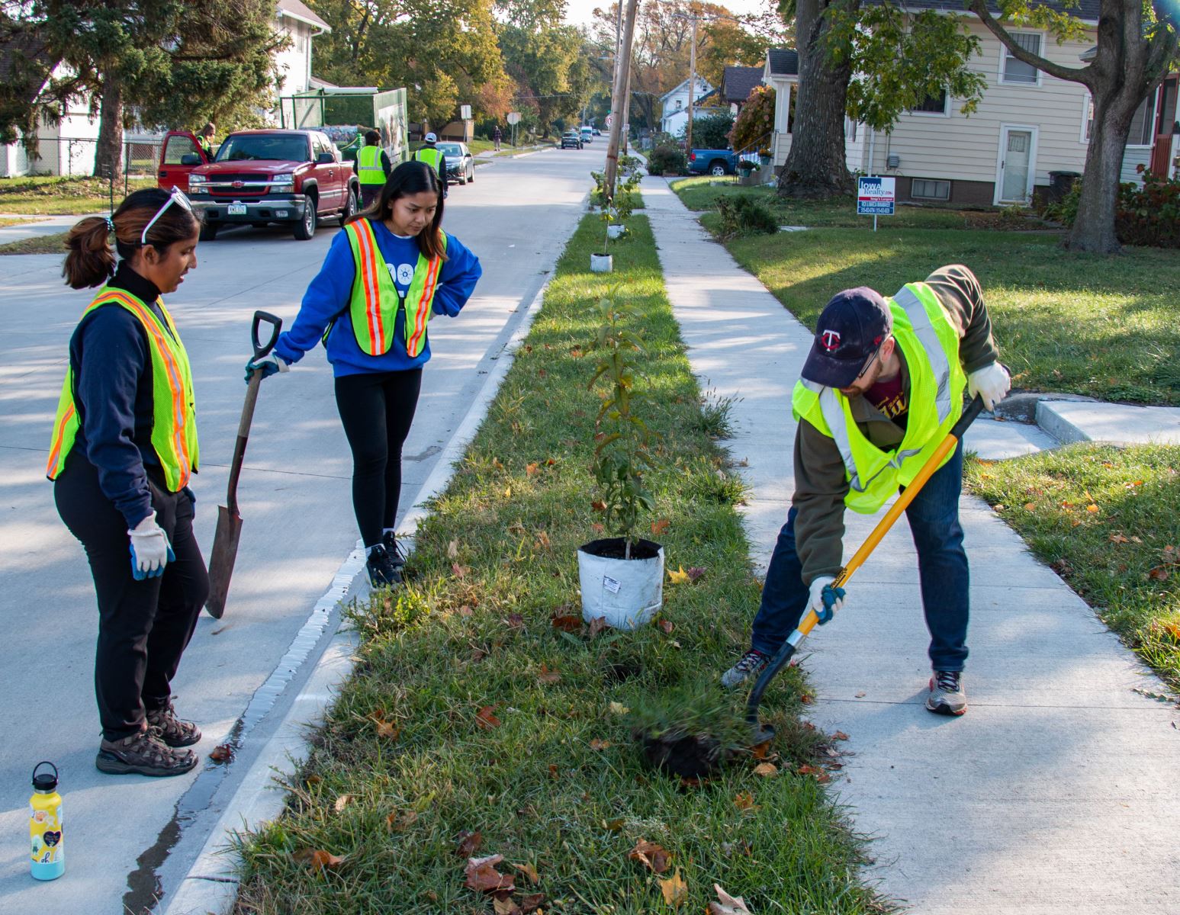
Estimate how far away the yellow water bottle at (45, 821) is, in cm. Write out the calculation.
Opposite edges: (44, 760), (47, 881)
Physical size ≈ 32.6 cm
Size in the image = √((47 - 44)² + (881 - 760)²) = 121 px
Focal length ≈ 1070 px
Depth = focal length · physical size / size in the image = 1070 · 32.6 / 121 = 288.3 cm
